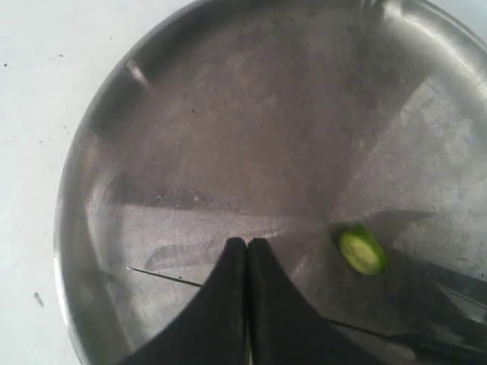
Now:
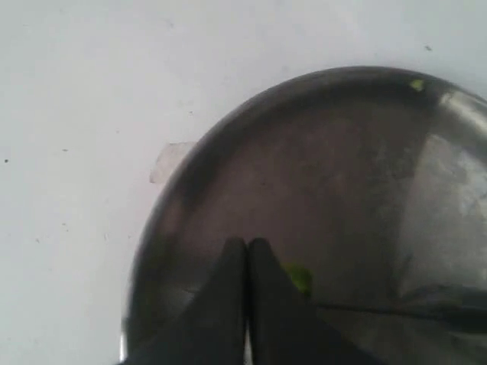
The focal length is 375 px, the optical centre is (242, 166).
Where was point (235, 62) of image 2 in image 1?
out of view
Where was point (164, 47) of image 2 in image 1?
out of view
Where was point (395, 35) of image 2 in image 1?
out of view
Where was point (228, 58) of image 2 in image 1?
out of view
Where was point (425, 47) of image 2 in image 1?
out of view
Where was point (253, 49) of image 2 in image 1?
out of view
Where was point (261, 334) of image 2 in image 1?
on the gripper
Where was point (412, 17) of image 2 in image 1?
out of view
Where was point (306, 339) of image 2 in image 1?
on the gripper
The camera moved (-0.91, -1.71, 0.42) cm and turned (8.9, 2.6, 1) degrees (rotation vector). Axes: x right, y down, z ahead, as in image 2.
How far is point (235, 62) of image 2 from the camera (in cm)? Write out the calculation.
In image 1: out of view, so can't triangulate
Depth ≈ 22.4 cm
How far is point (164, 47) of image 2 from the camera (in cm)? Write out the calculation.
In image 1: out of view, so can't triangulate
Depth ≈ 21.9 cm
